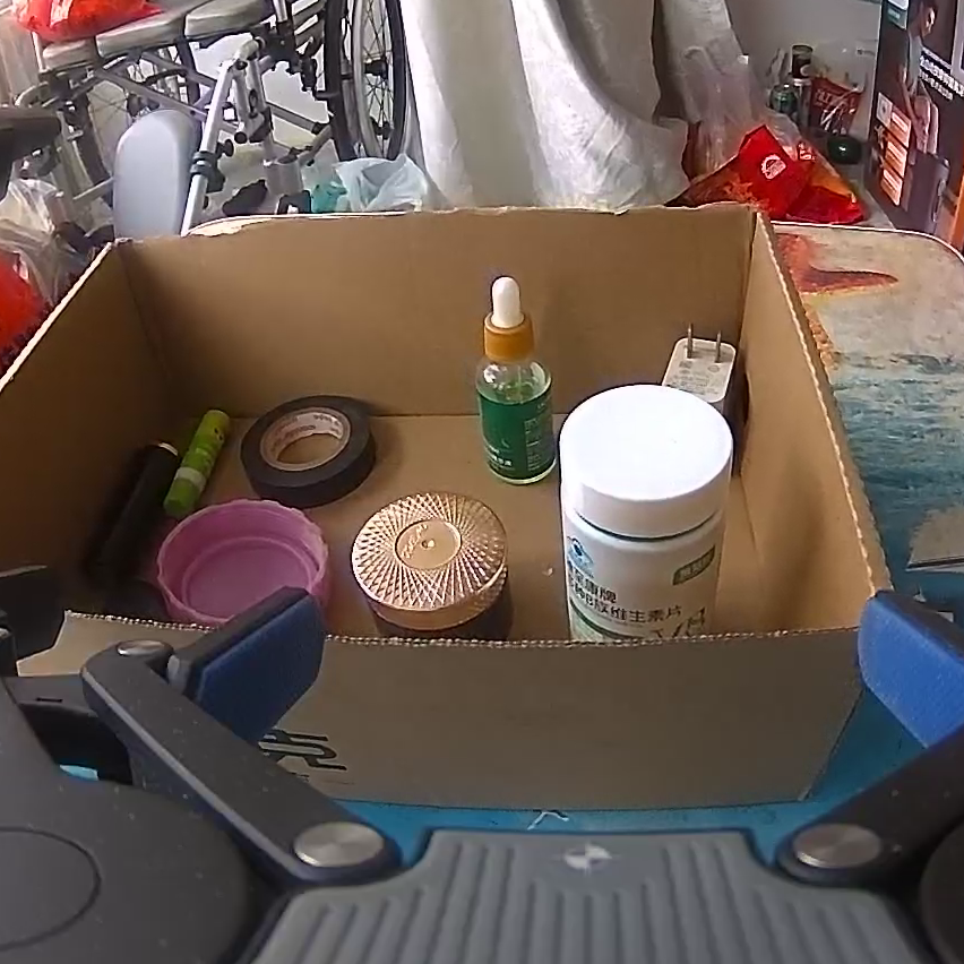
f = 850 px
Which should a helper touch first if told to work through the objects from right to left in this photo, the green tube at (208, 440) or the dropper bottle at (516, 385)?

The dropper bottle

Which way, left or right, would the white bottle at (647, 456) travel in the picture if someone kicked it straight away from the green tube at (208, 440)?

Right

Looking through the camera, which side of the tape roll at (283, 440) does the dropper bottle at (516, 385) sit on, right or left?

Right

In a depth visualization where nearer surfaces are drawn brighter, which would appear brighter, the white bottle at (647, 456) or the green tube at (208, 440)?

The white bottle

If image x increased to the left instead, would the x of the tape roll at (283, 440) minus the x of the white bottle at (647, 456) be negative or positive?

Positive

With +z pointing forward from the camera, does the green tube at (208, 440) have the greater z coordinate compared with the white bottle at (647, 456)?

Yes

